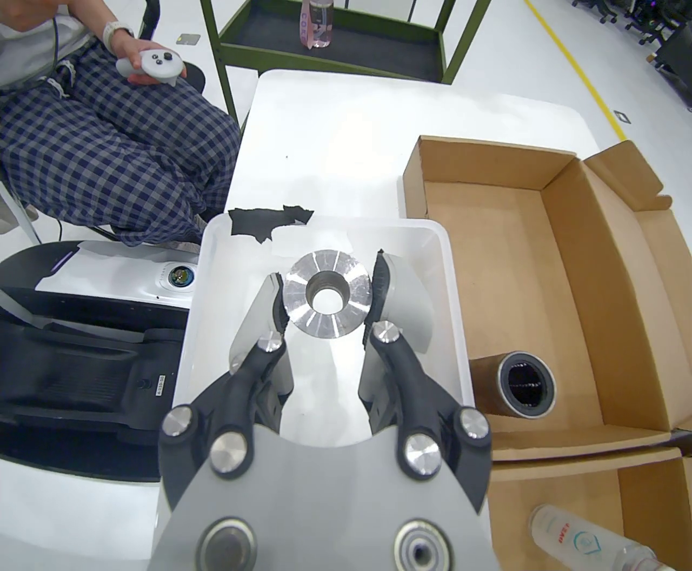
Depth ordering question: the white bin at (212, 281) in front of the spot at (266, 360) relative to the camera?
no
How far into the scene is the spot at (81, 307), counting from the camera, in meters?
It's 0.506 meters away.
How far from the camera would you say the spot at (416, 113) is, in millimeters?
404 millimeters.
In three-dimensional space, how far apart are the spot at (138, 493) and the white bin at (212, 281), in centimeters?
roughly 45.2 centimeters
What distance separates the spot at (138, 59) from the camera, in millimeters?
It's 395 millimeters away.
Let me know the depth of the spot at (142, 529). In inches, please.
I'd estimate 14.3 inches.
